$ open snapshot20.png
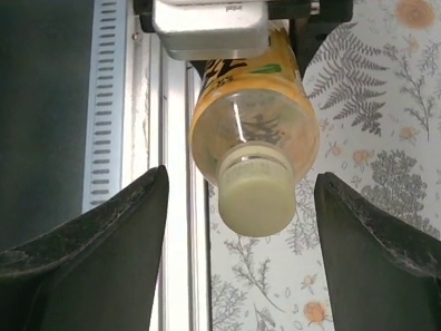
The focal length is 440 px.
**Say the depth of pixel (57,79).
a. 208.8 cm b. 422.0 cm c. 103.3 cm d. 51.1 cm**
d. 51.1 cm

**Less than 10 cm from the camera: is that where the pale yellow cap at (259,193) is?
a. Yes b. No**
b. No

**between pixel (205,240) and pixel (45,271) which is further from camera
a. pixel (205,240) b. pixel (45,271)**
a. pixel (205,240)

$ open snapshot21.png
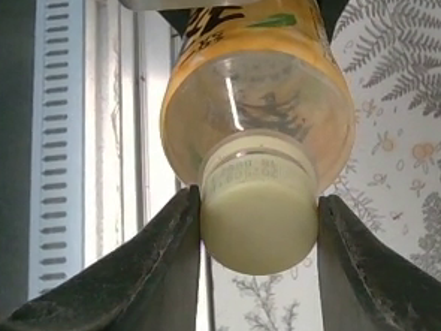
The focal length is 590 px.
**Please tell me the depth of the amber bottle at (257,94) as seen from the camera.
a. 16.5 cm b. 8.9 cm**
a. 16.5 cm

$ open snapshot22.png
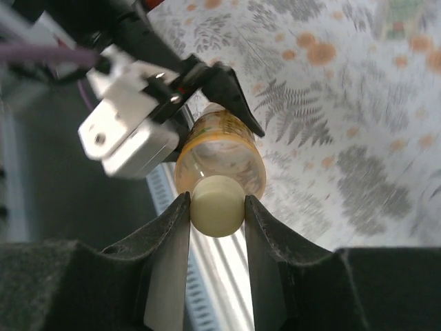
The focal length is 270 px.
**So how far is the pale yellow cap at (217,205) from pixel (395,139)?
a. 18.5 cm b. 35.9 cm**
b. 35.9 cm

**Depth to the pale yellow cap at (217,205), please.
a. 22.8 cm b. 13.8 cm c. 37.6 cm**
b. 13.8 cm

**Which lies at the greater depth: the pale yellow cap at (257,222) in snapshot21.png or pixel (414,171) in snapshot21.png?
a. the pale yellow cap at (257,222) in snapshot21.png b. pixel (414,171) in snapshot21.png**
b. pixel (414,171) in snapshot21.png

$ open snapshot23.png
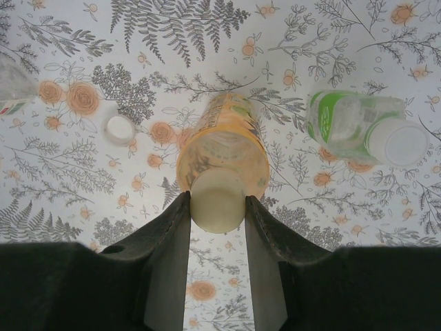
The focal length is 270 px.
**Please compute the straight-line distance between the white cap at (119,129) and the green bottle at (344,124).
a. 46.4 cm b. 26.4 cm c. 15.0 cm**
b. 26.4 cm

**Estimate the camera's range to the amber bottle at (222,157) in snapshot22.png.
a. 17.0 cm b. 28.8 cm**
a. 17.0 cm

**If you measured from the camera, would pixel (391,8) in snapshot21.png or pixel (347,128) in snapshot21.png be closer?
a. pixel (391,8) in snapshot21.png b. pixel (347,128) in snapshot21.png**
b. pixel (347,128) in snapshot21.png

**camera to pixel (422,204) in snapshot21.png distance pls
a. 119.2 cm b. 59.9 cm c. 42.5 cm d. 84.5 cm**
c. 42.5 cm

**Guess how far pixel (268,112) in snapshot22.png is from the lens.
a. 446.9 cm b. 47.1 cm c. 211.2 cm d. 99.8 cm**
b. 47.1 cm

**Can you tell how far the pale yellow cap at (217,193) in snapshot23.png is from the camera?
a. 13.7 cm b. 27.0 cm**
a. 13.7 cm

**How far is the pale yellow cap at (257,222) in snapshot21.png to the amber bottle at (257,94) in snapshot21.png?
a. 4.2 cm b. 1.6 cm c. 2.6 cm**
a. 4.2 cm

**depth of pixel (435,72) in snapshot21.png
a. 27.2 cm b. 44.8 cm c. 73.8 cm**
b. 44.8 cm

